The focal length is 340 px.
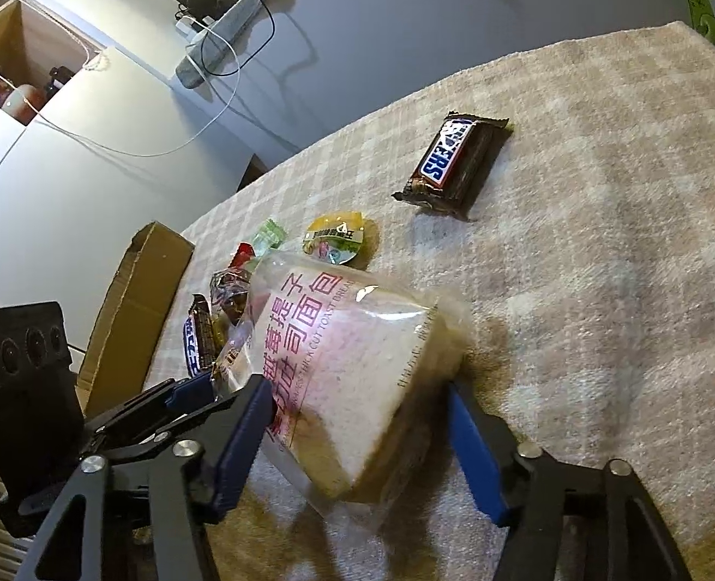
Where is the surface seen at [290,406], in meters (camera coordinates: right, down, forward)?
(-0.026, 0.045, 0.125)

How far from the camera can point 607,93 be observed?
132mm

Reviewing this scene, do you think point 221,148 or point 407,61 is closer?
point 407,61

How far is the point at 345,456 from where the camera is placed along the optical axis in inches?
4.13

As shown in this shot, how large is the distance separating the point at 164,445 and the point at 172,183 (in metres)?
0.690

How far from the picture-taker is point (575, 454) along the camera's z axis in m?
0.086

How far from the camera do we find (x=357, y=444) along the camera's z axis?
104mm

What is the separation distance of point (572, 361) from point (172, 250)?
1.350 feet

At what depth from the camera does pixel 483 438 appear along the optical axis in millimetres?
81

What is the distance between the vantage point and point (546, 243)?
0.129m

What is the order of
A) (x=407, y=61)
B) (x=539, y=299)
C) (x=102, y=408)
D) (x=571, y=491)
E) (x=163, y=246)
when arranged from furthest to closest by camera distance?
(x=407, y=61)
(x=163, y=246)
(x=102, y=408)
(x=539, y=299)
(x=571, y=491)

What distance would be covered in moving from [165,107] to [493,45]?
0.726 meters

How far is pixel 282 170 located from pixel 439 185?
0.218 meters

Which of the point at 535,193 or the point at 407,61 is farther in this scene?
the point at 407,61

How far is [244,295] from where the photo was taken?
0.220m

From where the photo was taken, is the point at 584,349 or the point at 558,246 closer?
the point at 584,349

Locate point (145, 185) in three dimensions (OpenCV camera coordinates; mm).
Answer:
(-440, -222, 576)

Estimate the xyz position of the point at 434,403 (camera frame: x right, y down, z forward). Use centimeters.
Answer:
(2.7, 3.9, 11.1)

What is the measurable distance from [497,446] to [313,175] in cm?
25.7

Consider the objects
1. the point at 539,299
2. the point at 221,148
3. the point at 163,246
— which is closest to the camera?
the point at 539,299

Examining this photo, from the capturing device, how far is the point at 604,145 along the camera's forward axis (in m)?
0.125

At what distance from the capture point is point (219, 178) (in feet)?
2.425

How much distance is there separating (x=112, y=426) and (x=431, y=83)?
733 millimetres
